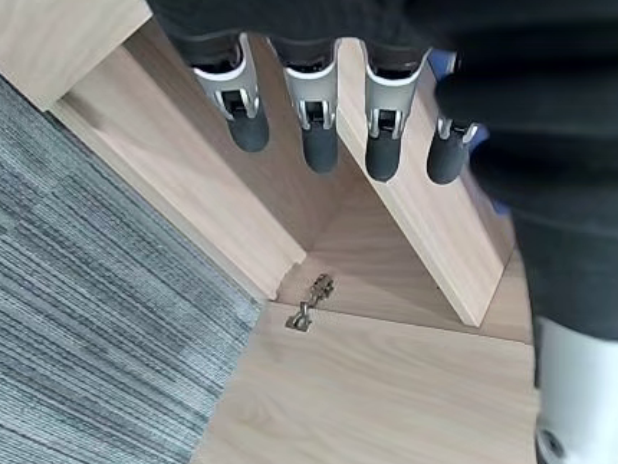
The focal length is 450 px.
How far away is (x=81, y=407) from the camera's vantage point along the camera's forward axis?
24.45 inches

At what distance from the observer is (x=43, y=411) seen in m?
0.593

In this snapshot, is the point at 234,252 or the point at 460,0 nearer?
the point at 460,0

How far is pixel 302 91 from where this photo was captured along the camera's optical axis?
149 mm

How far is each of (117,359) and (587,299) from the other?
69.1 centimetres

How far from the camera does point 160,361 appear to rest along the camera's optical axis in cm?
69.1

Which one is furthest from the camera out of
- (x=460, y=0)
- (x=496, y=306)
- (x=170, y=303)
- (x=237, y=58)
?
(x=170, y=303)

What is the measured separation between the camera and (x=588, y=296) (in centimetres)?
6.0

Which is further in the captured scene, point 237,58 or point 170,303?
point 170,303

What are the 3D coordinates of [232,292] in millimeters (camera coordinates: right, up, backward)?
(-130, -104, -775)

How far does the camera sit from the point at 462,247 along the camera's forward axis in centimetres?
44.0

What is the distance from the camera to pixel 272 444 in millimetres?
550

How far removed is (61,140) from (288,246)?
0.339 meters

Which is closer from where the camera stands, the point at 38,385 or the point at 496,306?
the point at 496,306

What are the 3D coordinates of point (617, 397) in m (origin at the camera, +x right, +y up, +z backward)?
(0.048, -0.026, -0.064)

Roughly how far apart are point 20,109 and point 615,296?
2.235 ft

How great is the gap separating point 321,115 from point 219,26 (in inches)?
3.01

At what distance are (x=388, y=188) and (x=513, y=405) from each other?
0.752 feet

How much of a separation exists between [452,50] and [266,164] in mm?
690

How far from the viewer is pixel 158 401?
0.688m

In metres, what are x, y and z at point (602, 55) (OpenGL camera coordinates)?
(0.031, 0.019, -0.047)

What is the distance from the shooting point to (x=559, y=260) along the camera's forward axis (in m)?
0.062

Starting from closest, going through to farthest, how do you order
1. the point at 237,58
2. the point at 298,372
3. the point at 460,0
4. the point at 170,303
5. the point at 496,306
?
the point at 460,0
the point at 237,58
the point at 496,306
the point at 298,372
the point at 170,303
